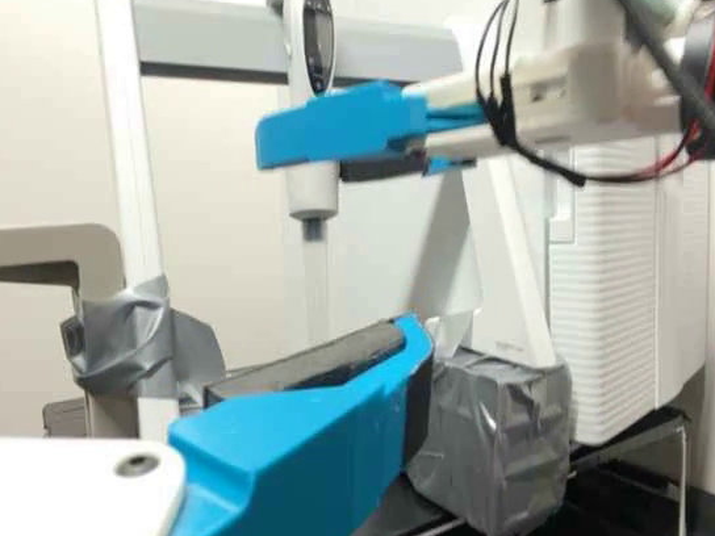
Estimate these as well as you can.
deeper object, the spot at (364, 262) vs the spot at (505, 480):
The spot at (364, 262)
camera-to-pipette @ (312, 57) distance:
38.5 centimeters
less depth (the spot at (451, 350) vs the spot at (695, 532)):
The spot at (451, 350)
